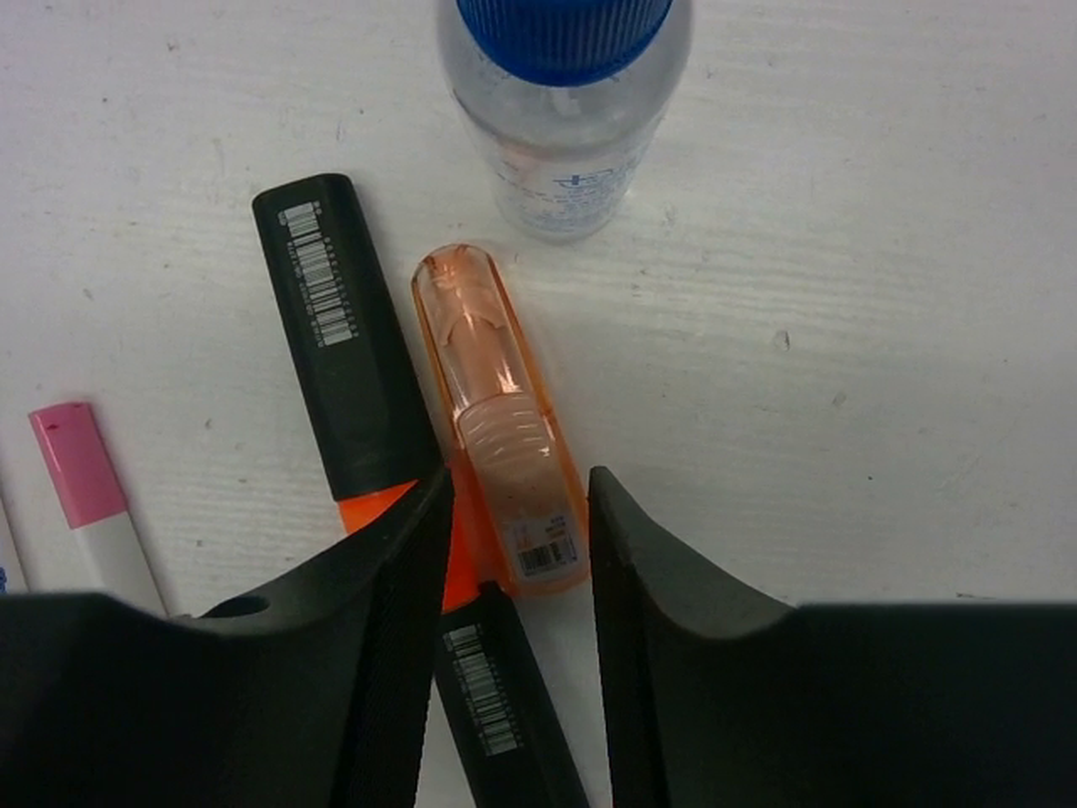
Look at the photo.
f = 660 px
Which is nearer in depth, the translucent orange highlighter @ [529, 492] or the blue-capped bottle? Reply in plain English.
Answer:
It looks like the blue-capped bottle is nearer.
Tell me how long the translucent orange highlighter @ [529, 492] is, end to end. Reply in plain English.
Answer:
Looks like 83 millimeters.
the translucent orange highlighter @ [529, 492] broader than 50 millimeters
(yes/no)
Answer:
no
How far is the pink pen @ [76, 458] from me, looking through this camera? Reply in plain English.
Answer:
Approximately 159 millimeters.
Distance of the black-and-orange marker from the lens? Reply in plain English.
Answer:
The depth is 150 millimeters.
